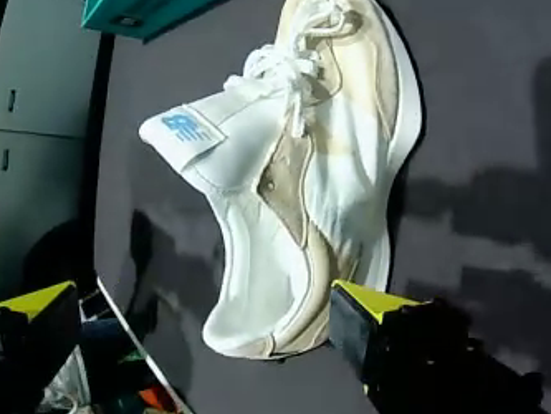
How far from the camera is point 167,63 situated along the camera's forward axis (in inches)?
21.48

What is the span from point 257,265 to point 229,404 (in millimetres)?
300

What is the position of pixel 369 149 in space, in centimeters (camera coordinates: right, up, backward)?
(5.8, 3.3, -20.6)

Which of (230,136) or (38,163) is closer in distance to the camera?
(230,136)

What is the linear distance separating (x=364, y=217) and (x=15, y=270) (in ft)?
8.636

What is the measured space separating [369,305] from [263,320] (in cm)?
12.0

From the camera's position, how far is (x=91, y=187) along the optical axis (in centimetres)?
233.5

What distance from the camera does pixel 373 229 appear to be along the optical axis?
22.9 cm

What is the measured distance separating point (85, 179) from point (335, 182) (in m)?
2.525

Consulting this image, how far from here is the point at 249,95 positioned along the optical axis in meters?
0.196

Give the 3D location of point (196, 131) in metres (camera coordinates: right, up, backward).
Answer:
(-0.040, 0.038, -0.172)

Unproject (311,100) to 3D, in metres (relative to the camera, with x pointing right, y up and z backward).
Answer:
(0.023, 0.062, -0.201)

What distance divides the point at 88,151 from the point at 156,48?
2023 mm

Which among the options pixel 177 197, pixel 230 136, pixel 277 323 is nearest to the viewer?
pixel 230 136

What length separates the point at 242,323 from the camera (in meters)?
0.209

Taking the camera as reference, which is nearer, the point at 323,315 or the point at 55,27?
the point at 323,315

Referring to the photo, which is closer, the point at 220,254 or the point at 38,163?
the point at 220,254

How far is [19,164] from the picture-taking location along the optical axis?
74.80 inches

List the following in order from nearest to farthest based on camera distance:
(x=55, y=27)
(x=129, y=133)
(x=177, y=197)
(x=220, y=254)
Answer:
(x=220, y=254)
(x=177, y=197)
(x=129, y=133)
(x=55, y=27)

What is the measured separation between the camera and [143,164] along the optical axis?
62.3 centimetres

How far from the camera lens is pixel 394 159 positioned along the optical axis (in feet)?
0.730

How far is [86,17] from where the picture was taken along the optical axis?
0.549m

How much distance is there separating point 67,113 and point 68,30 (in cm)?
62.3
